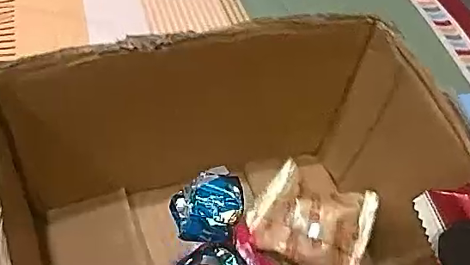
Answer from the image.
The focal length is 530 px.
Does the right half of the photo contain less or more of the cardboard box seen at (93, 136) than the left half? less
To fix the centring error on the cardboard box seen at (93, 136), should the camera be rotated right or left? left
